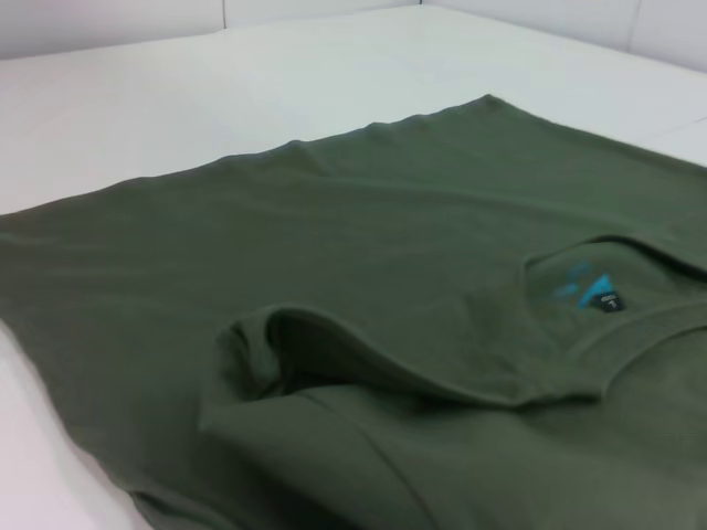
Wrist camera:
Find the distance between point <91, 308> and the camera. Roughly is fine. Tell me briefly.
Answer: It's 37 cm away.
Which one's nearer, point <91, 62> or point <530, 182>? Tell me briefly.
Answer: Point <530, 182> sits closer.
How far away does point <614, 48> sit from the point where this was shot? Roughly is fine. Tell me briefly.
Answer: Depth: 92 cm.
